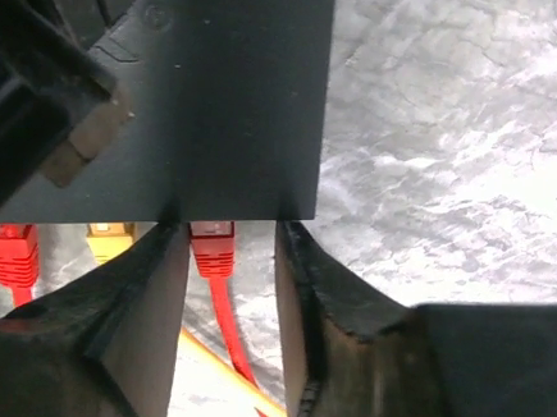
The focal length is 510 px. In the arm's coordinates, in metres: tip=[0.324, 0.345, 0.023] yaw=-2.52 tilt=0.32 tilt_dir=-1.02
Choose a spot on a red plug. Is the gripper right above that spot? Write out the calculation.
Red plug: at (12, 244)
Going straight down, the gripper lands at: (229, 219)
Offset right in the image ~ -0.061 m
Offset up in the image ~ -0.002 m
Image right, in the arm's axes = (cos(yaw), sin(yaw)) = (cos(-2.52), sin(-2.52)) = (-0.813, -0.582)
Image up, in the arm's axes = (-sin(yaw), cos(yaw)) = (0.582, -0.813)
Move = offset right * image right + offset up * image up = -0.061 * (-0.813, -0.582) + (-0.002) * (0.582, -0.813) = (0.048, 0.037) m
Goal = tip + move = (0.324, 0.345) + (0.048, 0.037) = (0.372, 0.382) m
Distance to move = sqrt(0.048**2 + 0.037**2) = 0.061 m
Lined up (within 0.02 m)? 0.061 >= 0.02, so no
